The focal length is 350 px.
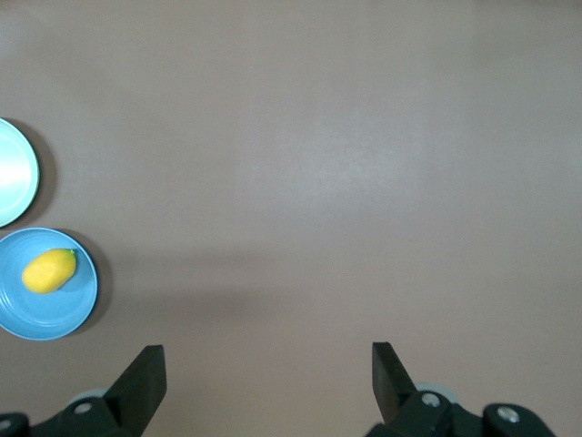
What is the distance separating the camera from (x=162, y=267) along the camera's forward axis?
0.638m

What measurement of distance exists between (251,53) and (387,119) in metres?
0.267

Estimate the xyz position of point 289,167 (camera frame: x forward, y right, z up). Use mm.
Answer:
(628, -7, 92)

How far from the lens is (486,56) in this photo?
24.37 inches

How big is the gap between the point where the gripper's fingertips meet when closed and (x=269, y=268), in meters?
0.478

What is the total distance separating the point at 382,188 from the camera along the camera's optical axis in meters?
0.633

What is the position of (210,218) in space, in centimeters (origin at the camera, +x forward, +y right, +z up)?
(63.3, -14.9, 0.3)

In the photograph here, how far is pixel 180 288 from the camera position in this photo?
64.1cm

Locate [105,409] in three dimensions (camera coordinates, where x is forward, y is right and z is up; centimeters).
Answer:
(10.3, -5.6, -5.6)

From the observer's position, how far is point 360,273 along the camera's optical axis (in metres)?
0.643

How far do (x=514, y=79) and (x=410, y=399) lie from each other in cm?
69.6

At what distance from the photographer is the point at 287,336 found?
65.0cm

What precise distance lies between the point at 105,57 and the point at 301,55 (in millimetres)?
344

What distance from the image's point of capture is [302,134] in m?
0.624

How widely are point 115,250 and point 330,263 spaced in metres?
0.392

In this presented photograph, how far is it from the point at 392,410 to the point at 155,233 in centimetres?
58.8

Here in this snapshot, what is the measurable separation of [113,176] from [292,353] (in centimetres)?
45.8

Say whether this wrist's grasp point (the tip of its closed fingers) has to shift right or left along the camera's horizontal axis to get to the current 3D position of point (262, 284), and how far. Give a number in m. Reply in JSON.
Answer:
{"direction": "left", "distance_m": 0.046}

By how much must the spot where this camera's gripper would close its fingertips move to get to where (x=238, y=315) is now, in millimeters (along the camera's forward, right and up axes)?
(482, -89, -116)

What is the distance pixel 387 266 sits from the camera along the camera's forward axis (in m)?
0.643

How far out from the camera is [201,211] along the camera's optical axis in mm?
632

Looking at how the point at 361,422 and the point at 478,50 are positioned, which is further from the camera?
the point at 361,422

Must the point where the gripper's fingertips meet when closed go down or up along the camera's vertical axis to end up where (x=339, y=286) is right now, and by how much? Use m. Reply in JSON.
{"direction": "down", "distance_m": 0.062}
